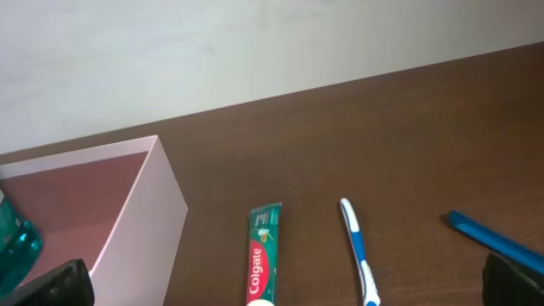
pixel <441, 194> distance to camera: 352 millimetres
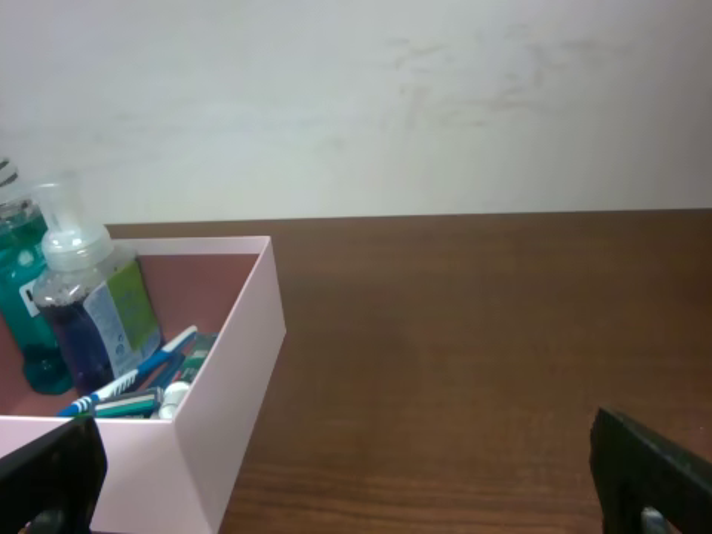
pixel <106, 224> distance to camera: 673 millimetres
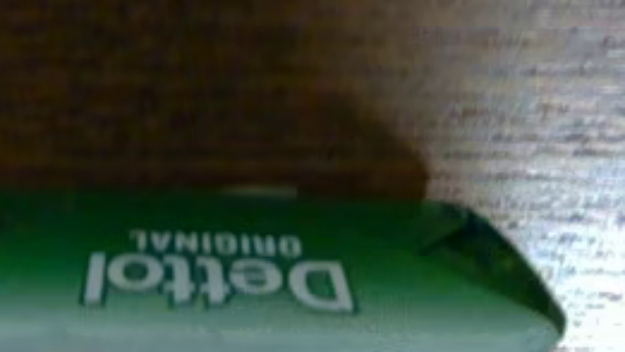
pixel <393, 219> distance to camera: 76 millimetres
